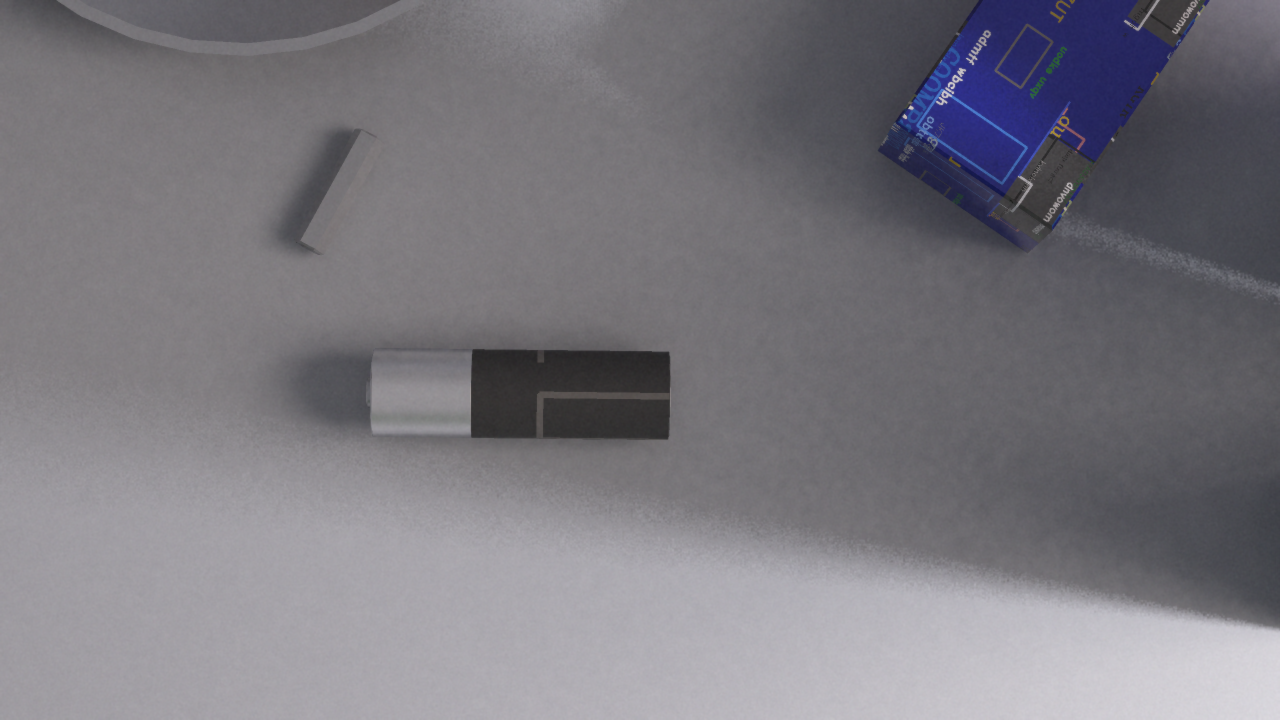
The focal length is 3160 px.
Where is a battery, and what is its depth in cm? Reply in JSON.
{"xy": [519, 394], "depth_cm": 73.3}
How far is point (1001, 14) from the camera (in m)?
0.726
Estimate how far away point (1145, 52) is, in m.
0.725
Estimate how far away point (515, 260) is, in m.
0.758
